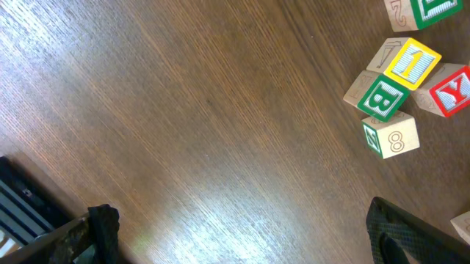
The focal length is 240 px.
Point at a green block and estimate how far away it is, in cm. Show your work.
Location: (385, 95)
Edges: (371, 115), (395, 82)
Apparent size = sqrt((395 - 371)^2 + (115 - 82)^2) = 41 px
Physical size: about 3.0 cm
Distance = focal length * physical size / apparent size = 240 * 3.0 / 41 = 17.6 cm
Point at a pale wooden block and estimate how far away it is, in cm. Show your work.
Location: (368, 77)
Edges: (349, 103), (370, 72)
Apparent size = sqrt((370 - 349)^2 + (103 - 72)^2) = 37 px
Physical size: about 3.0 cm
Distance = focal length * physical size / apparent size = 240 * 3.0 / 37 = 19.5 cm
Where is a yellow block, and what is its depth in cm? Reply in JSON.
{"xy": [416, 59], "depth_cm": 17.6}
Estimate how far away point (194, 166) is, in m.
0.253
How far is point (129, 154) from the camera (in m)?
0.253
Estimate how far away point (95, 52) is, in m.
0.219
